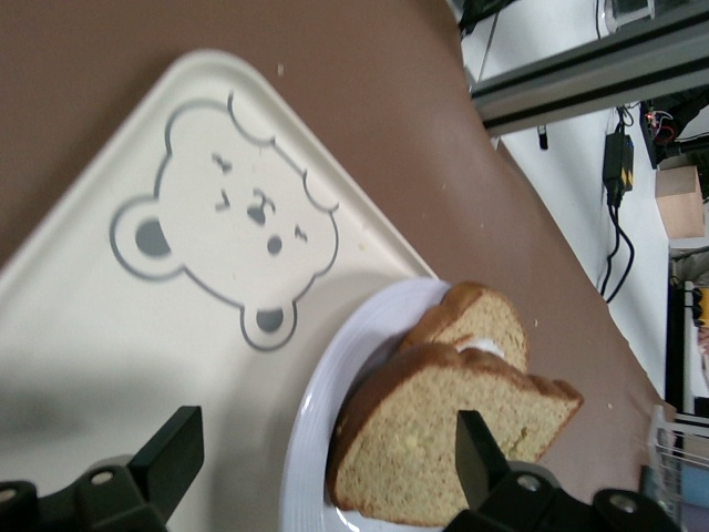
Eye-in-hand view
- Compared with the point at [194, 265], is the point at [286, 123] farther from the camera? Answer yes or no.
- yes
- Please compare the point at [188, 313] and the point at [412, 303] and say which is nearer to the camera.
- That's the point at [188, 313].
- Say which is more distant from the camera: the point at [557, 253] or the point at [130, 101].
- The point at [557, 253], it's more distant.
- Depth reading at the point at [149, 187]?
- The point at [149, 187] sits about 18.0 centimetres away.
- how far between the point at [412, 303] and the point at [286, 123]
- Around 12.9 centimetres, point to point.
